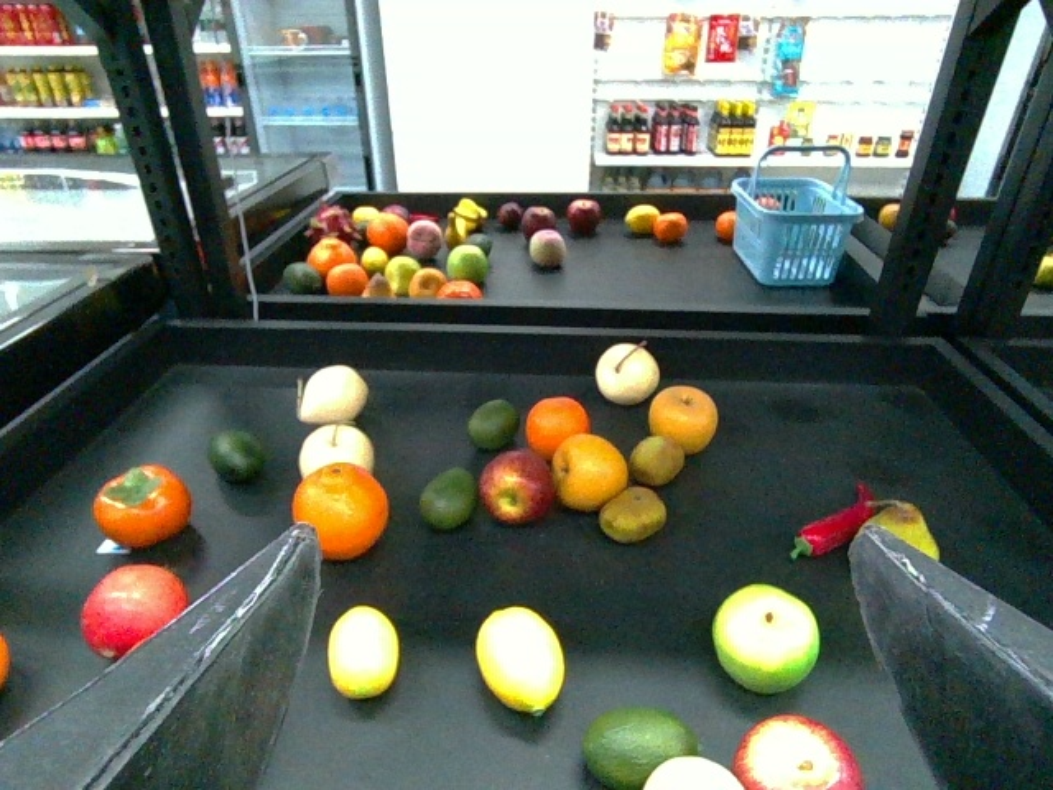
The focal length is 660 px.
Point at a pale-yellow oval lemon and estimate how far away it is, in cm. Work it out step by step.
Position in the image: (520, 659)
Opposite edges: (484, 622), (558, 696)
Size in the image = √((558 - 484)² + (696 - 622)²) = 105 px
Physical size ≈ 8.5 cm
Depth = focal length × physical size / size in the image = 660 × 8.5 / 105 = 53.4 cm
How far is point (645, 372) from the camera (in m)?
0.923
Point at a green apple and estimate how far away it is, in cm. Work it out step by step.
Position in the image: (765, 637)
Opposite edges: (742, 685), (788, 593)
Size in the image = √((788 - 742)² + (685 - 593)²) = 103 px
Physical size ≈ 8.5 cm
Depth = focal length × physical size / size in the image = 660 × 8.5 / 103 = 54.5 cm
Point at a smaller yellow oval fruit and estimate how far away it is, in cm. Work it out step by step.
Position in the image: (364, 649)
Opposite edges: (363, 606), (363, 700)
Size in the image = 700 - 606 = 94 px
Physical size ≈ 7.5 cm
Depth = focal length × physical size / size in the image = 660 × 7.5 / 94 = 52.7 cm
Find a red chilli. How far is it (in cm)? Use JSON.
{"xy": [831, 524], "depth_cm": 68.1}
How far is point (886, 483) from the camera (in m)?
0.786
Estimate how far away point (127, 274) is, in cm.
97.8
